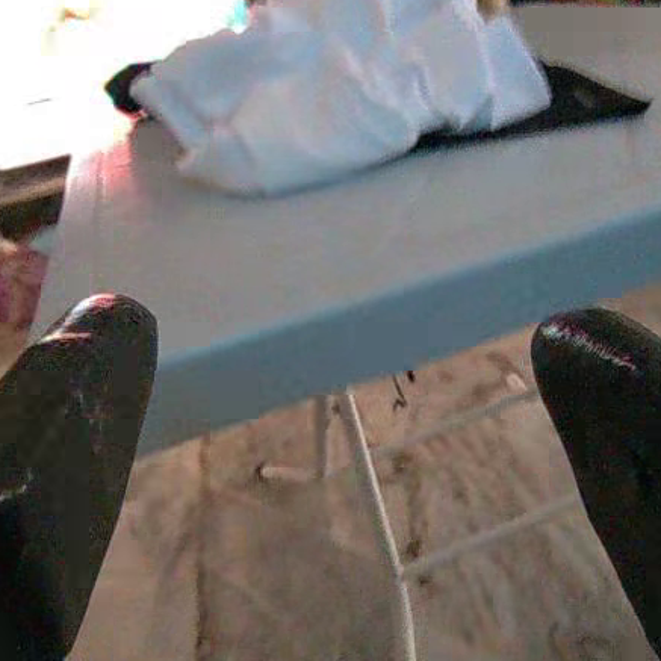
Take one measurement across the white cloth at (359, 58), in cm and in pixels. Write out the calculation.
Actual size ~ 20.1 cm
Edge pixels: (163, 121), (483, 20)
Size in pixels = sqrt((483 - 163)**2 + (121 - 20)**2) = 336 px
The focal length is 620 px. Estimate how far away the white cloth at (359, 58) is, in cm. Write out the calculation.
Depth = focal length * actual size / size in pixels = 620 * 20.1 / 336 = 37.1 cm
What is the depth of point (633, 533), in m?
0.076
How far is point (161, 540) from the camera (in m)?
1.100
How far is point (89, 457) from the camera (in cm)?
7.2
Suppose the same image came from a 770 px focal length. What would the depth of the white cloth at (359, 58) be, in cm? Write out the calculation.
Depth = focal length * actual size / size in pixels = 770 * 20.1 / 336 = 46.1 cm
